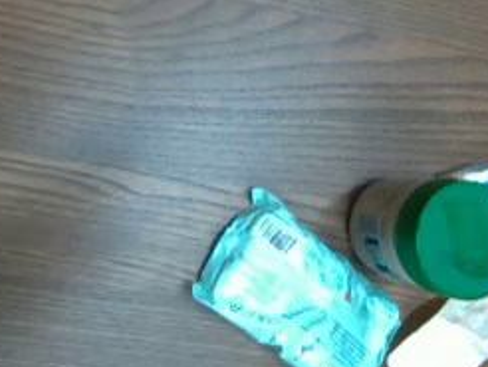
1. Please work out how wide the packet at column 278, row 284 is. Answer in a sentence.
A grasp on the packet at column 278, row 284 requires a jaw opening of about 6.8 centimetres.
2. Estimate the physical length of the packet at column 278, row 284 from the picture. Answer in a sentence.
The longest side of the packet at column 278, row 284 is approximately 12.1 centimetres.
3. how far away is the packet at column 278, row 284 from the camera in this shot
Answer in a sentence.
The range from the camera to the packet at column 278, row 284 is 39.0 centimetres.
